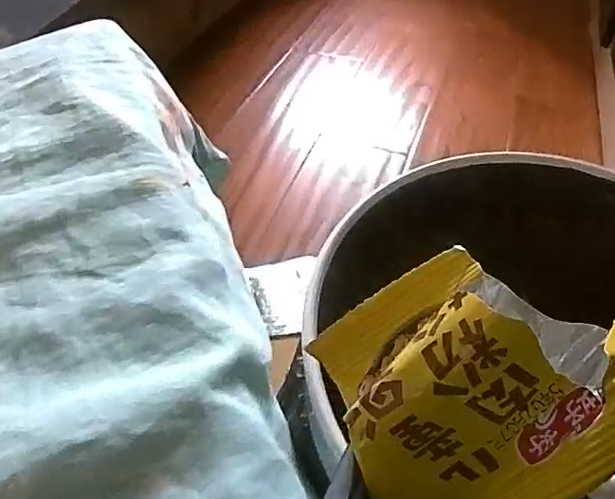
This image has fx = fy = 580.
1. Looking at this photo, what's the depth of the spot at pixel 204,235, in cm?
It's about 20.8cm away.
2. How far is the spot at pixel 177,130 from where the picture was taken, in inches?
Around 12.1in.
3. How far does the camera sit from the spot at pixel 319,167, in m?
It's 0.997m away.
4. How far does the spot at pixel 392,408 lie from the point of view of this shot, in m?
0.097m from the camera.
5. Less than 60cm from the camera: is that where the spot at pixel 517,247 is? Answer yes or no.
yes
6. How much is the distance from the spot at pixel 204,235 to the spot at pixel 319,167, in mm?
Roughly 802mm in a straight line.
